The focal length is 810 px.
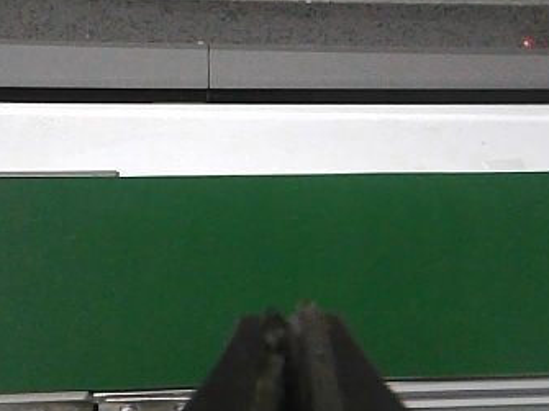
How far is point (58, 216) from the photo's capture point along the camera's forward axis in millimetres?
446

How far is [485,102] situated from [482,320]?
1.042ft

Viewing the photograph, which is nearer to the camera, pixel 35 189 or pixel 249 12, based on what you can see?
pixel 35 189

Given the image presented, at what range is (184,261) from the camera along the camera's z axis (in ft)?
1.395

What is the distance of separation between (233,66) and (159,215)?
224 mm

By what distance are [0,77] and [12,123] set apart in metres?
0.043

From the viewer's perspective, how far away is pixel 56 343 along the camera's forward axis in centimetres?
38.1

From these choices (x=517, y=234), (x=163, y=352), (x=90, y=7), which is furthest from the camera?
(x=90, y=7)

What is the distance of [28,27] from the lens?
597mm

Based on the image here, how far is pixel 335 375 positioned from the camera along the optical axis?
9.2 centimetres

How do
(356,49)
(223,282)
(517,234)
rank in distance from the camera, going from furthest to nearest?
(356,49)
(517,234)
(223,282)

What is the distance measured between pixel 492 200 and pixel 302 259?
0.124m

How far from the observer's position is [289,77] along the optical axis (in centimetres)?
65.0

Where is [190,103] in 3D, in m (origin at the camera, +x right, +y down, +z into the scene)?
(-0.068, -0.083, 0.658)

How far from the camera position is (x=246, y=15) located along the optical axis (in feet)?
1.961

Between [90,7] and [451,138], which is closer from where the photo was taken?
[90,7]

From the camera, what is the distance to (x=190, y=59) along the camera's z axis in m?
0.633

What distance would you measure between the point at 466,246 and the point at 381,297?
0.064 metres

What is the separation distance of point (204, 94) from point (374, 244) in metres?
0.269

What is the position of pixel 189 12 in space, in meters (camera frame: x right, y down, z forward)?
(-0.063, -0.143, 0.594)

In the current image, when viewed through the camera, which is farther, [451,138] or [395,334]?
[451,138]

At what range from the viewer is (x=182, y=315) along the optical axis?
398 mm

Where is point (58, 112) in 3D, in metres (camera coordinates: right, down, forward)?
(-0.168, -0.073, 0.631)
